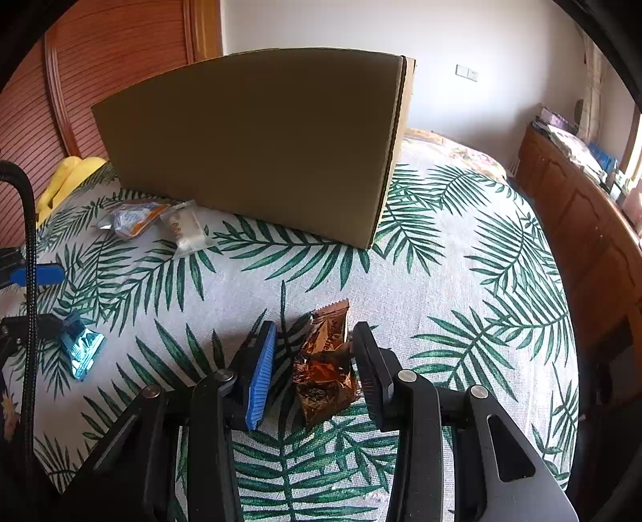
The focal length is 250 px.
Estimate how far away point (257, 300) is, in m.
0.141
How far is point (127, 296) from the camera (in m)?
0.138
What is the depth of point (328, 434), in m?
0.095
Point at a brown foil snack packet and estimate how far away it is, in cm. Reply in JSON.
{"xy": [324, 379], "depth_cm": 9.6}
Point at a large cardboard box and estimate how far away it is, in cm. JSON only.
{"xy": [284, 136], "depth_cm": 12.0}
